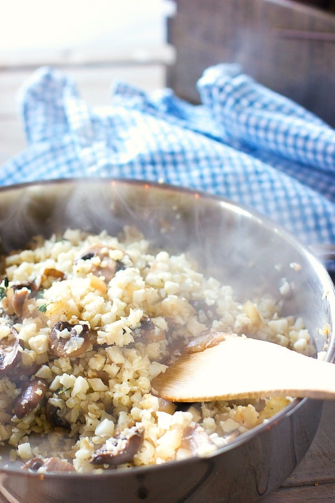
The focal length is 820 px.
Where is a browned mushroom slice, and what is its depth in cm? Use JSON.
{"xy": [119, 448], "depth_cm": 48.4}
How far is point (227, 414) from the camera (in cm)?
52.3
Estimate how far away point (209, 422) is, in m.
0.515
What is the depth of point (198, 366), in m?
0.547
